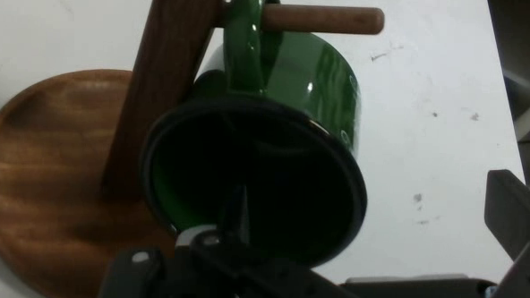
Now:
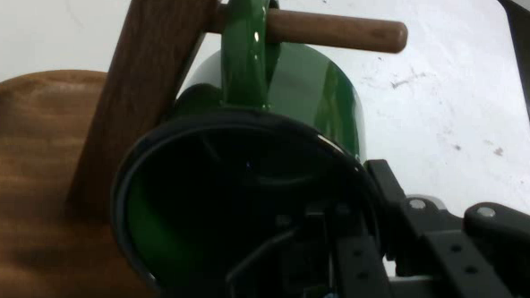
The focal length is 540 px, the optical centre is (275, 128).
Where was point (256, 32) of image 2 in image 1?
[254, 25]
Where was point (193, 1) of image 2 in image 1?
[203, 2]
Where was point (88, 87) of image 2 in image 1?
[111, 84]
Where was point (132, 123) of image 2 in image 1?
[156, 108]
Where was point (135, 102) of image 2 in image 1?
[159, 90]
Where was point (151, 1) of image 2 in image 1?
[168, 5]
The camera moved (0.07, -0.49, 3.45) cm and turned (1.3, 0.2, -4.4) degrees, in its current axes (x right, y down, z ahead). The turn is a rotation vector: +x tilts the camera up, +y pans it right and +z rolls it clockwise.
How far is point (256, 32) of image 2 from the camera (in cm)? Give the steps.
In image 1: (254, 25)
Lens distortion: small
With the camera's turn undone = (254, 25) rotated by (-1.3, -0.2, 4.4) degrees = (260, 36)
Parallax in x = 260 − 256 = 4 px, too small to triangulate
Depth ≈ 16.2 cm
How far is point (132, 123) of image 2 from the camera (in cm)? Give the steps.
In image 1: (156, 108)
Lens distortion: small
With the camera's turn undone = (156, 108) rotated by (-1.3, -0.2, 4.4) degrees = (156, 111)
Parallax in x = 156 − 132 = 24 px
Pixels from centre = 156 − 275 = -119 px
Depth = (focal length × move right − pixels from centre × move ahead) / parallax = (540 × 0.07 − (-119) × 3.45) / 24 = (37.8 − (-410.55)) / 24 = 448.35 / 24 = 18.7 cm
